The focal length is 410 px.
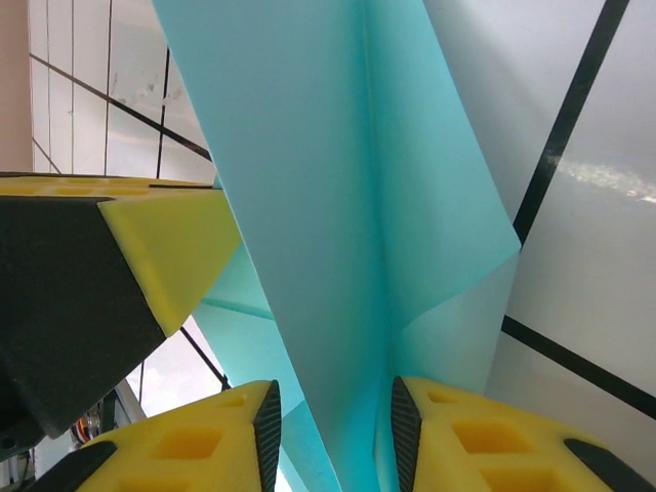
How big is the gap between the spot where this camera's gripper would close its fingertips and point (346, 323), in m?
0.019

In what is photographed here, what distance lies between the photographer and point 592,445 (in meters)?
0.061

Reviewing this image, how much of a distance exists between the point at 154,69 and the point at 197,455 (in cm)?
21.9

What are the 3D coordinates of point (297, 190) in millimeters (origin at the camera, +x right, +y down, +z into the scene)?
(-7, -13, 89)

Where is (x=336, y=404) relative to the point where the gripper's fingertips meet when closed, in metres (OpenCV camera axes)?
(0.000, 0.005, 0.011)

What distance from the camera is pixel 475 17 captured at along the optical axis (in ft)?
0.305

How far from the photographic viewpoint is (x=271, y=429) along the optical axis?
0.089 m

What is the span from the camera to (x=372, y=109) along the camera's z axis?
103 millimetres

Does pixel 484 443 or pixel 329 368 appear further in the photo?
pixel 329 368

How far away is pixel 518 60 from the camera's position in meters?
0.087

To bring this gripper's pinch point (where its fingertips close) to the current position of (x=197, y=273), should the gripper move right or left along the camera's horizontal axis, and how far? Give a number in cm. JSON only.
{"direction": "left", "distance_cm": 3.6}

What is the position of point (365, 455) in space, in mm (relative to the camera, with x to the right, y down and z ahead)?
(11, 59, 117)

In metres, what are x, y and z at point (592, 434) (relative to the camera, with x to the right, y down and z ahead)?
(0.055, 0.038, 0.083)

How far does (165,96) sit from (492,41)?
0.594 feet

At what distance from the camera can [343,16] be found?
0.312ft

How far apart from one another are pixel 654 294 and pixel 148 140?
24.7cm

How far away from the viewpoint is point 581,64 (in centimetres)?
7.9

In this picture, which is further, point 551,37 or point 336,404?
point 336,404

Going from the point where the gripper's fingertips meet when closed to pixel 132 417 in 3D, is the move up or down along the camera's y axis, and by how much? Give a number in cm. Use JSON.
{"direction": "down", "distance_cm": 9.1}

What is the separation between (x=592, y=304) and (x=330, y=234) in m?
0.057

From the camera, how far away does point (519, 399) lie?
3.68 inches

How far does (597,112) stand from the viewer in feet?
0.254

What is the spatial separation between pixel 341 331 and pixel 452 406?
0.113ft

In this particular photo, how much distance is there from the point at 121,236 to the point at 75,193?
0.023 metres
